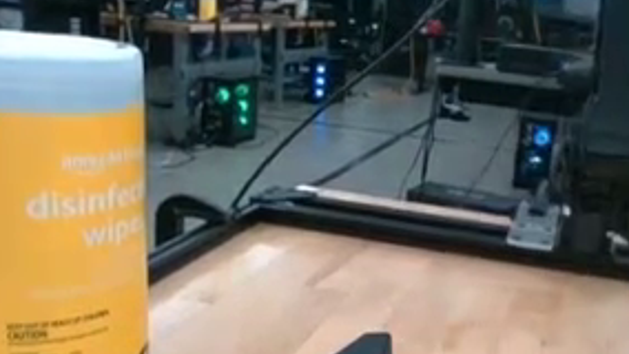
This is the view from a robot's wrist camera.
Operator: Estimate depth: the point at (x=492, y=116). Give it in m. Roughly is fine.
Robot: 1.53 meters
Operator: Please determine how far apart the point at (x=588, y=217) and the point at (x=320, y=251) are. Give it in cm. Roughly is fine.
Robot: 28 centimeters
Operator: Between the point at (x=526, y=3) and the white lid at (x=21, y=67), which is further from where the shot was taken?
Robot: the point at (x=526, y=3)
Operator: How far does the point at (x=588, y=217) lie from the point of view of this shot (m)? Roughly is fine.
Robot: 0.71 meters
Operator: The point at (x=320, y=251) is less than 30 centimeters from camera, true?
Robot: no
